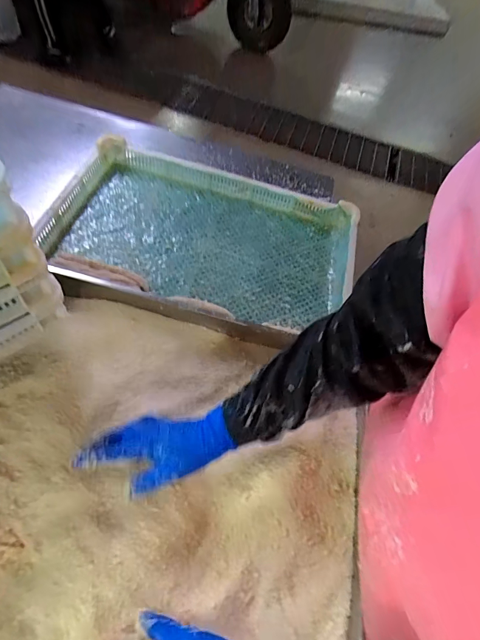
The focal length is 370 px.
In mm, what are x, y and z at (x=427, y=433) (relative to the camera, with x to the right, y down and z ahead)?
(140, 84, 275)

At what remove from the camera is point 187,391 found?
579 millimetres

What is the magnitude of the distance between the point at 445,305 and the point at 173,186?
2.357 feet

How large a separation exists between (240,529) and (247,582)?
5.6 centimetres

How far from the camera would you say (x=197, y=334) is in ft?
2.01

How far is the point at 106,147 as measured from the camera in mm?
810

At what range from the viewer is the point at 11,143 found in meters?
0.90

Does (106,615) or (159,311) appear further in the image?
(159,311)

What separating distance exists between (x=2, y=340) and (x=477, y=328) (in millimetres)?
518

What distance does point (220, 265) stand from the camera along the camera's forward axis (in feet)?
2.44

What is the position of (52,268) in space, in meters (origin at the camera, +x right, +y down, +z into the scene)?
(-0.296, -0.082, 0.583)

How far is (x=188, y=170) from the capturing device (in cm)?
84.7

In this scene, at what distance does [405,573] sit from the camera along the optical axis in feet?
0.91

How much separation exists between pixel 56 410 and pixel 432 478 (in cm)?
46.4

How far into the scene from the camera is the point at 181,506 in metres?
0.47

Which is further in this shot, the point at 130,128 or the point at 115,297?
the point at 130,128

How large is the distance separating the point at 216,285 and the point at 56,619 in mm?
519

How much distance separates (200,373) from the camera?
0.59 meters

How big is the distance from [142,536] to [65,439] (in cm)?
16.0

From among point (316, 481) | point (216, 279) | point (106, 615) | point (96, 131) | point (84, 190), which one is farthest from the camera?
point (96, 131)

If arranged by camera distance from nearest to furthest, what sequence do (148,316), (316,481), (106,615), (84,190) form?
(106,615), (316,481), (148,316), (84,190)

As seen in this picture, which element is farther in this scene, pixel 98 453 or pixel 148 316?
pixel 148 316

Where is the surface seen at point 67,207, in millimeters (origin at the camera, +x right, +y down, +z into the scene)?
(-352, -228, 752)
